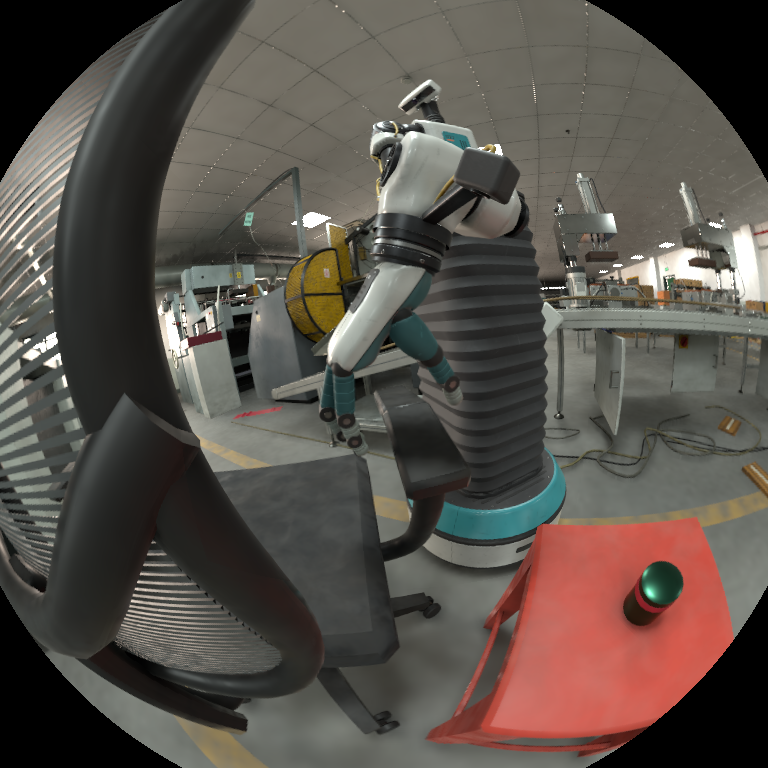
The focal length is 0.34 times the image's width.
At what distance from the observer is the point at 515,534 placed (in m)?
0.539

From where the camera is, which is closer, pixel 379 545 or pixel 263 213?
pixel 379 545

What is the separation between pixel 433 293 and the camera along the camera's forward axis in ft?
1.933

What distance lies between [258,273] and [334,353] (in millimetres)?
7172

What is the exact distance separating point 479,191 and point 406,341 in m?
0.117

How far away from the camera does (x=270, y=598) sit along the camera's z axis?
0.067 m

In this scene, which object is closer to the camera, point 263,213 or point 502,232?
point 502,232

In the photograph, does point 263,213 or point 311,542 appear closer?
point 311,542

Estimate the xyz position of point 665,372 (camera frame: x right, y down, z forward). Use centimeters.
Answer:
(308.5, -12.6, 165.8)

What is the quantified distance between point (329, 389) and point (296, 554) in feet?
0.826

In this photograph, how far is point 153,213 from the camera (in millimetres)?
37

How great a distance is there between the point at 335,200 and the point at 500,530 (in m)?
5.194

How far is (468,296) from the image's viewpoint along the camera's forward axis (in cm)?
52.0

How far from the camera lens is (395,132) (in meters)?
0.450

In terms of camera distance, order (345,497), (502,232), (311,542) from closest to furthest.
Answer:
(502,232) → (311,542) → (345,497)

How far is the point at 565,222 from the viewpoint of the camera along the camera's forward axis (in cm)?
132.8

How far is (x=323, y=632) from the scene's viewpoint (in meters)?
0.175

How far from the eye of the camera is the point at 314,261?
2.232m

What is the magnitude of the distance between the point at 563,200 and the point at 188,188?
7116 millimetres

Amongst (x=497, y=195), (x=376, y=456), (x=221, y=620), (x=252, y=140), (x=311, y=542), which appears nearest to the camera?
(x=221, y=620)

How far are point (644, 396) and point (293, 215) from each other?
587.3 centimetres

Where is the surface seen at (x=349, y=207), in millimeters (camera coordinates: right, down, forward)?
(-688, -3517, 4359)

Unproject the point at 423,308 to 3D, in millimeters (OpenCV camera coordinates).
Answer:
(107, -204, 682)
